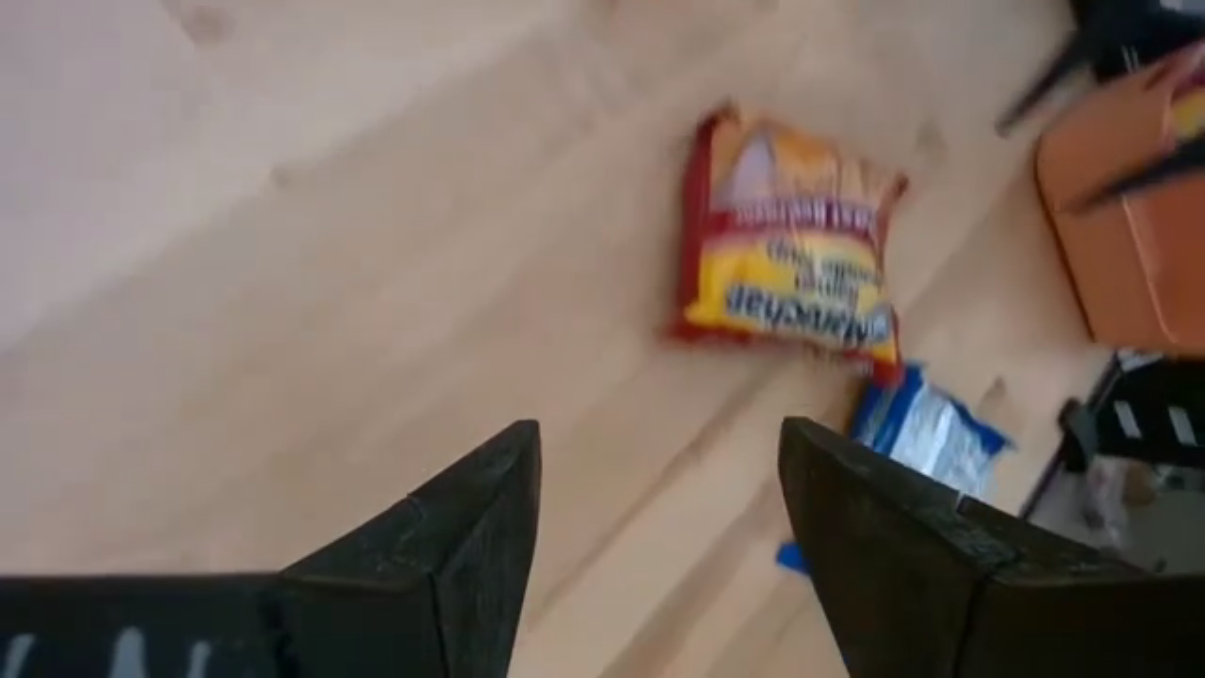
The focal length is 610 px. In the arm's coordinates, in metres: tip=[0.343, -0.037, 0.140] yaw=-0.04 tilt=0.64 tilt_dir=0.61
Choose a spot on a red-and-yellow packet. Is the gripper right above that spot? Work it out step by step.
Red-and-yellow packet: at (782, 255)
Going straight down, the gripper lands at: (442, 402)
Error right in the picture ~ 0.134 m
Error up in the picture ~ 0.061 m
Picture right, in the arm's axes = (cos(yaw), sin(yaw)) = (cos(-0.04), sin(-0.04)) = (0.999, -0.040)
Picture up, in the arm's axes = (-sin(yaw), cos(yaw)) = (0.040, 0.999)
Move = error right * picture right + error up * picture up = 0.134 * (0.999, -0.040) + 0.061 * (0.040, 0.999) = (0.136, 0.056) m
New position = tip + move = (0.343, -0.037) + (0.136, 0.056) = (0.479, 0.019) m
Length of the move = sqrt(0.136**2 + 0.056**2) = 0.147 m
Lined up (within 0.02 m)? 0.147 >= 0.02, so no
